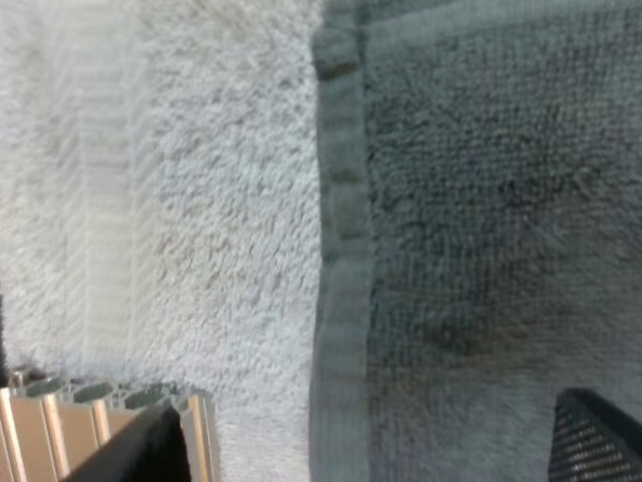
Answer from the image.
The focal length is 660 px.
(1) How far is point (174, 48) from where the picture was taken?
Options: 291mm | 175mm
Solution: 175mm
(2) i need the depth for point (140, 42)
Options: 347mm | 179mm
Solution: 179mm
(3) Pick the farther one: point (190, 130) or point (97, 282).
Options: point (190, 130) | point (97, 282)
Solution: point (97, 282)
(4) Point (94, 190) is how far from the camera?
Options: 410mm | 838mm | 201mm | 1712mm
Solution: 201mm
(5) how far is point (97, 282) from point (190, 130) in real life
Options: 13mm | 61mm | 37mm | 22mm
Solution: 61mm
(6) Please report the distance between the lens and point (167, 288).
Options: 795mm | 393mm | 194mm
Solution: 194mm
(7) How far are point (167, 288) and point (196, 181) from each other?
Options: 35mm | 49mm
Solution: 35mm
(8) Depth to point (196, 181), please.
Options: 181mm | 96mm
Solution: 181mm
